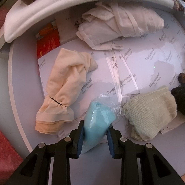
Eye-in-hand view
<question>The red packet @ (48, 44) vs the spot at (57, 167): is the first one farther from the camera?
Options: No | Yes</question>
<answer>Yes</answer>
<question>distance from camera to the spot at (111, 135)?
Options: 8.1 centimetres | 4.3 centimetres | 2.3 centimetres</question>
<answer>8.1 centimetres</answer>
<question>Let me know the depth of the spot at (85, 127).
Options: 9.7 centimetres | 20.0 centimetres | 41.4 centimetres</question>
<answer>9.7 centimetres</answer>
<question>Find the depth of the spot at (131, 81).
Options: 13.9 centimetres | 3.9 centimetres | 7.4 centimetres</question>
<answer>13.9 centimetres</answer>
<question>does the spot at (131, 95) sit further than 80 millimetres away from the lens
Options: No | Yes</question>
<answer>Yes</answer>
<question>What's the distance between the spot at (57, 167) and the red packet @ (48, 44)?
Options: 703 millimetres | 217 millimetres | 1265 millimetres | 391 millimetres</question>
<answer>217 millimetres</answer>
